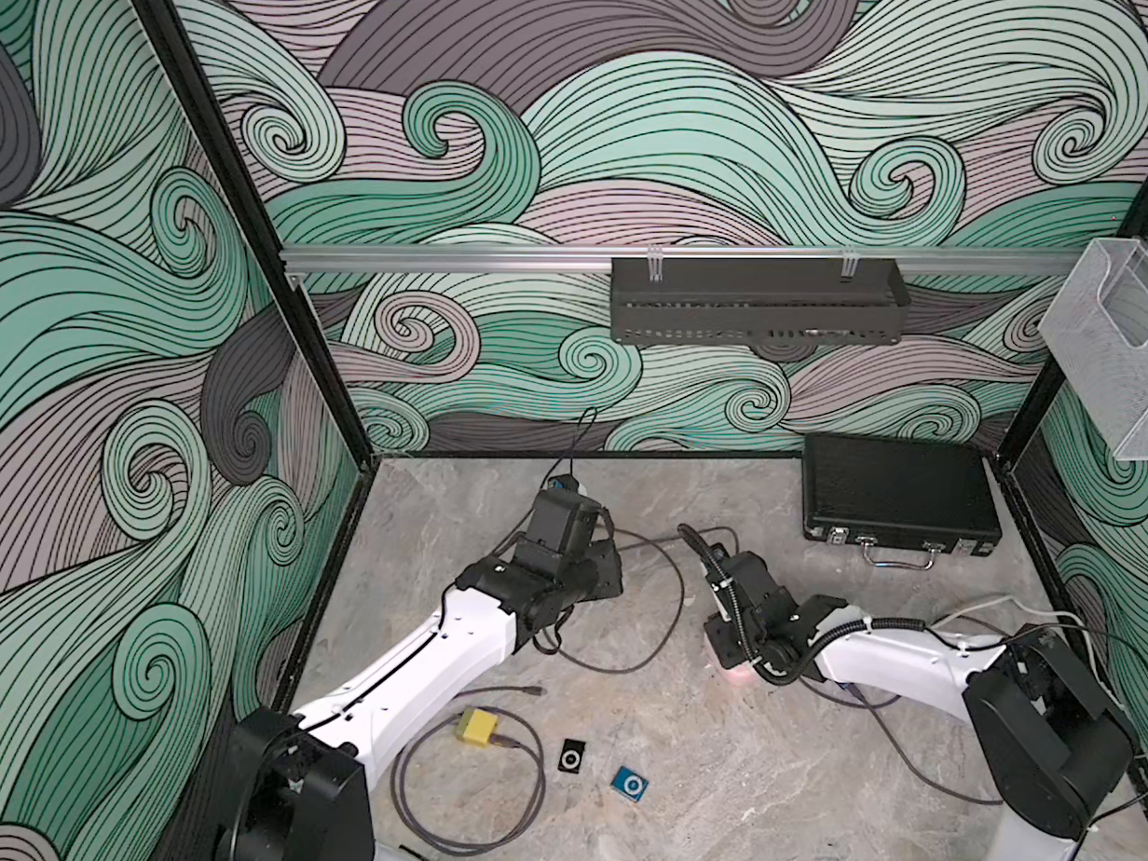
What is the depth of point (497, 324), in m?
1.074
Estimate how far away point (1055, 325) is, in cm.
99.9
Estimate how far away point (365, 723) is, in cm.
45.4
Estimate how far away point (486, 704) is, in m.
0.931
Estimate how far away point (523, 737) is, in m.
0.902
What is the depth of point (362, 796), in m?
0.430
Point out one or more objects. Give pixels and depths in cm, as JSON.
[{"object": "black mp3 player", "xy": [572, 752], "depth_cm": 87.5}, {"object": "yellow charger adapter", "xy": [480, 724], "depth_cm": 89.1}, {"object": "blue mp3 player", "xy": [631, 783], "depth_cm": 85.2}]
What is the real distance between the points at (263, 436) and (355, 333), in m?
0.227
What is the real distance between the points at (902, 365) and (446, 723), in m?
0.903
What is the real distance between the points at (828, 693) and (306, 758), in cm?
67.8
